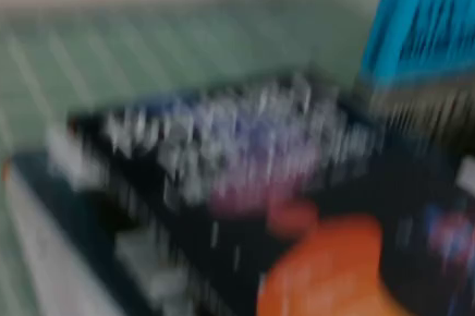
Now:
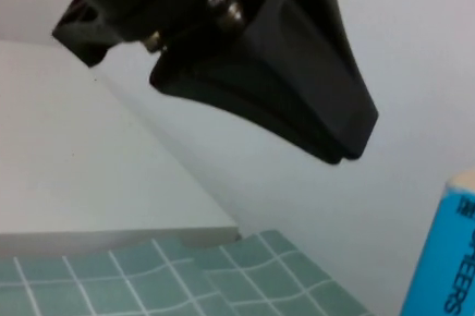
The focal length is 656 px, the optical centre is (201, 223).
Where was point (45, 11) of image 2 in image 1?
out of view
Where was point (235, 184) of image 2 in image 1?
out of view
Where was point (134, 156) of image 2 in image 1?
out of view
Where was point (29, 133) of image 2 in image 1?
out of view
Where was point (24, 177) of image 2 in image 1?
out of view
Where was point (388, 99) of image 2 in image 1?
out of view
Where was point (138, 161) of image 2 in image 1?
out of view
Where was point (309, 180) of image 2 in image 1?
out of view
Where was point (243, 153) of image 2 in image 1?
out of view
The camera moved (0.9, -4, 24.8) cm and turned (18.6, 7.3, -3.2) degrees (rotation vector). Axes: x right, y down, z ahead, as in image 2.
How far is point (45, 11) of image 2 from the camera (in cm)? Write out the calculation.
Same point in image 1: out of view, so can't triangulate
Estimated depth ≈ 104.5 cm
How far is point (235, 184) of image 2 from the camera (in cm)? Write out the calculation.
Same point in image 1: out of view, so can't triangulate
Estimated depth ≈ 70.5 cm
